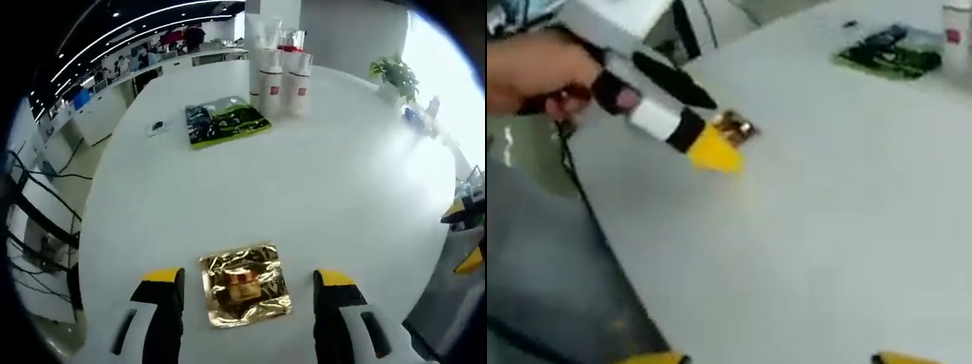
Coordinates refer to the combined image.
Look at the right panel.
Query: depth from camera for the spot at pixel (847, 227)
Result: 20.9 centimetres
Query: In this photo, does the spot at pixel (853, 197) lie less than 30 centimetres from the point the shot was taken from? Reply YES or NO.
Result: YES
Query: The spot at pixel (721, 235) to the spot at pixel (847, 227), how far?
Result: 8.5 centimetres
